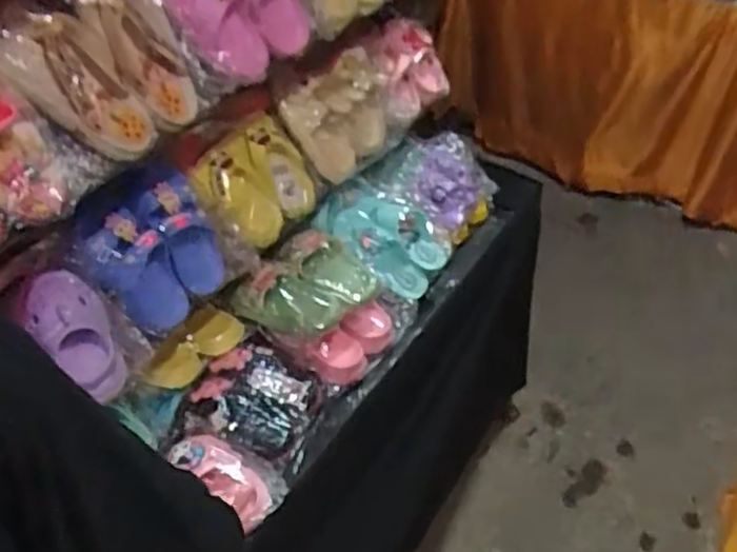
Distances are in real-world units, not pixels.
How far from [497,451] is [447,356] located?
269 mm

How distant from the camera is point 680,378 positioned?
1.997m

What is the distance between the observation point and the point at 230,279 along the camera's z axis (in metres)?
0.986

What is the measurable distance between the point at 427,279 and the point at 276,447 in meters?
0.369

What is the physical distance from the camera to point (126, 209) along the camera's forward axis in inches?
33.65

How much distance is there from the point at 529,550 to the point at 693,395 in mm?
689

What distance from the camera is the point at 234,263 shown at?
96.7cm

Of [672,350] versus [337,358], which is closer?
[337,358]

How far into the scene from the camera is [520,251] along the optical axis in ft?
4.894

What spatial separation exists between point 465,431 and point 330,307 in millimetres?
1020

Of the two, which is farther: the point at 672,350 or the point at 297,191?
the point at 672,350

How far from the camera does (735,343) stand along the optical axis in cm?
203.0

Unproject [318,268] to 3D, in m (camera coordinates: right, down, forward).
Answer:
(-0.074, -0.012, 1.061)

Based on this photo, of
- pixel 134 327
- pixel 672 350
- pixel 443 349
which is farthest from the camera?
pixel 672 350

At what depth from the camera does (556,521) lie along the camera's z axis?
5.355 feet

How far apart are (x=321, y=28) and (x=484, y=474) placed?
1189 millimetres

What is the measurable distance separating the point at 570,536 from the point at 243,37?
4.193 ft

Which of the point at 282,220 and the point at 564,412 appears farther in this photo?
the point at 564,412

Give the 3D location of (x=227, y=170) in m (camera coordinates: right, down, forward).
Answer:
(-0.192, -0.144, 0.979)

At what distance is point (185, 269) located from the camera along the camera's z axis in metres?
0.925

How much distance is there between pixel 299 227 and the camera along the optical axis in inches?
42.24

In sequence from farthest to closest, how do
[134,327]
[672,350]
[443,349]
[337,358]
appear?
[672,350]
[443,349]
[337,358]
[134,327]

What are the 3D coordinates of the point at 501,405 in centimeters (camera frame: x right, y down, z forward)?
(33.7, 32.6, 181.7)
